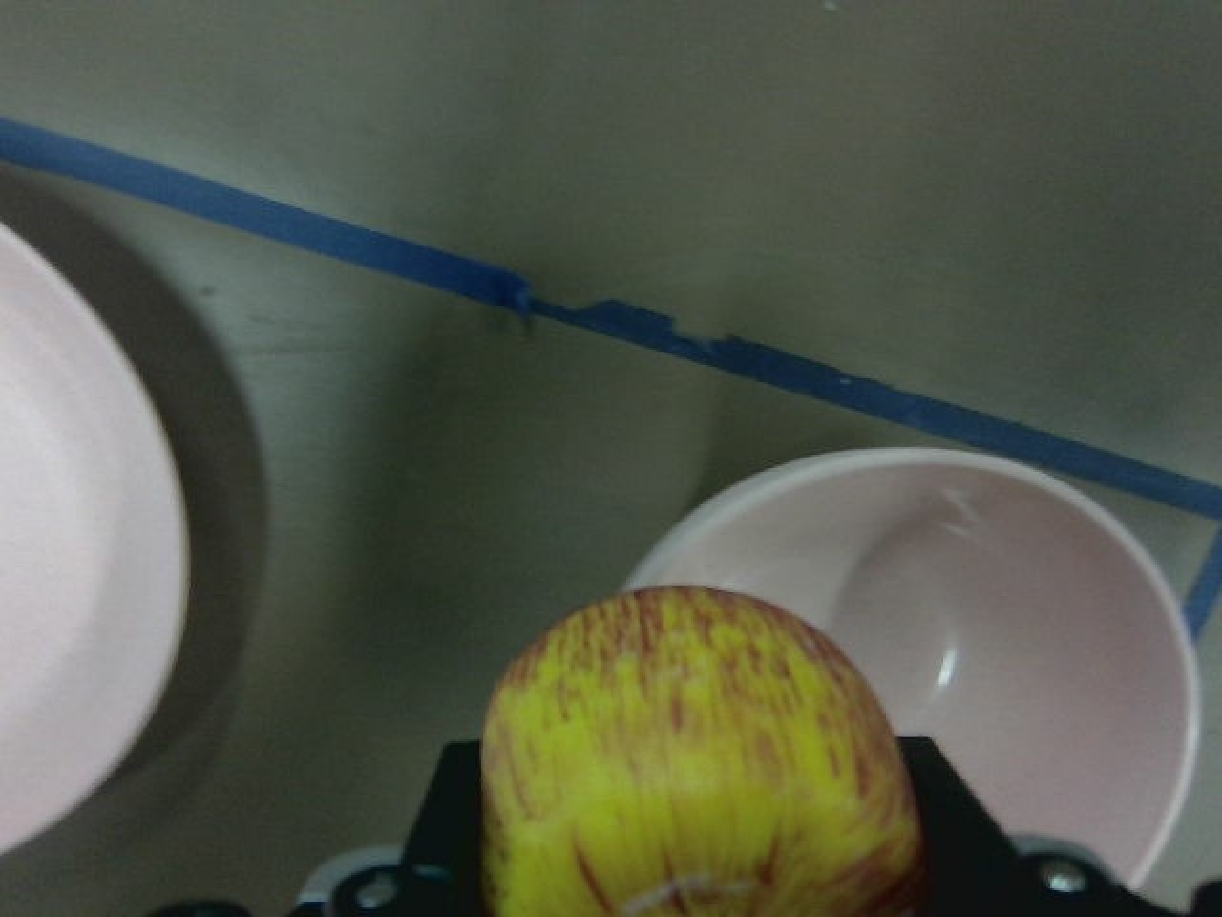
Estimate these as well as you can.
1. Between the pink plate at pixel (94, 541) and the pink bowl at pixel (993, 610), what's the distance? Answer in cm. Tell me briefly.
Approximately 26.1 centimetres.
